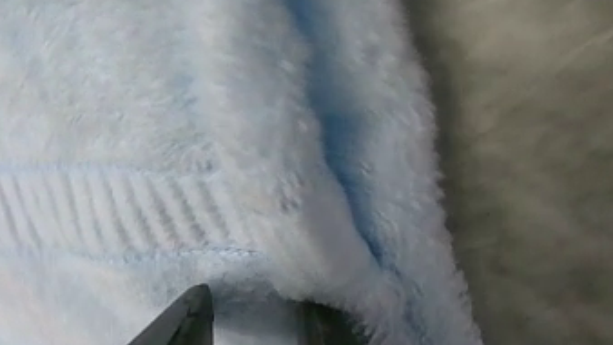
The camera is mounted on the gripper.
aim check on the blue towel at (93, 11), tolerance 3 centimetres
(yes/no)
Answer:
No.
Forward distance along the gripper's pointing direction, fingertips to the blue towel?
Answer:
Roughly 2.8 centimetres.
